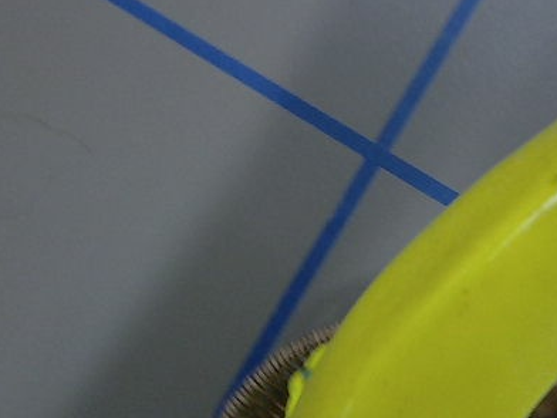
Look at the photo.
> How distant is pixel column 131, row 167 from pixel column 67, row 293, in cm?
9 centimeters
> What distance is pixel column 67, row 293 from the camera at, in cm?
41 centimeters
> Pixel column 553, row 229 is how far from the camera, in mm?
95 millimeters
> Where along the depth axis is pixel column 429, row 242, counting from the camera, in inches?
4 inches
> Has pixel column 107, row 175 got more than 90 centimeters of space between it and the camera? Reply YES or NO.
NO
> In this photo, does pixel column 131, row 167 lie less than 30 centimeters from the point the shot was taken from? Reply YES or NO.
NO
